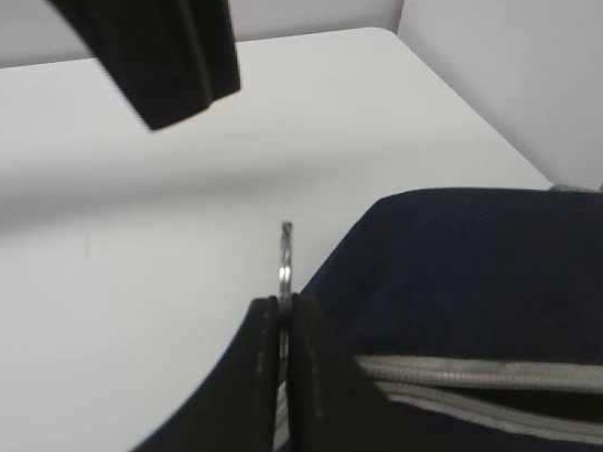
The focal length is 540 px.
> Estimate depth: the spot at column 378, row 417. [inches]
about 2.9 in
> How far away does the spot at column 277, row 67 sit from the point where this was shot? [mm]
about 708 mm
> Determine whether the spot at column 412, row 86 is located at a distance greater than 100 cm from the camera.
no
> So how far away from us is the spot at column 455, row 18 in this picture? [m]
about 0.657 m
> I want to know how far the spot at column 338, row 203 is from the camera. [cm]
about 51.0 cm
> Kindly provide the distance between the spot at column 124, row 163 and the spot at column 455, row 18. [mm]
about 426 mm
